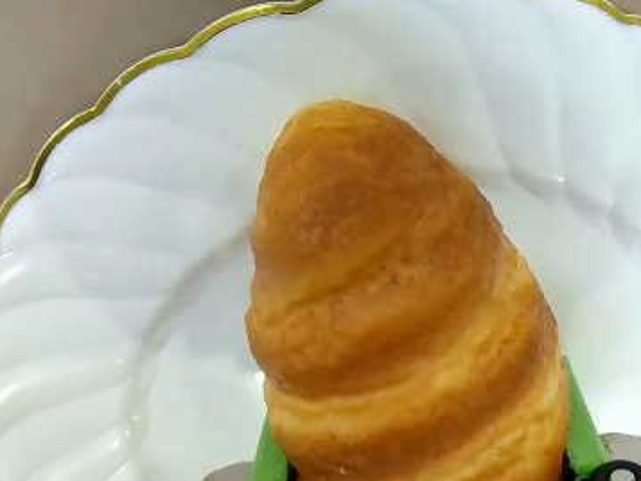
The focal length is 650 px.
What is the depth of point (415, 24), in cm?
11.0
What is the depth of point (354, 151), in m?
0.10
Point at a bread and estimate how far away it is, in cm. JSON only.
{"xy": [397, 359], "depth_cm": 10.5}
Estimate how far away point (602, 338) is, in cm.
15.2
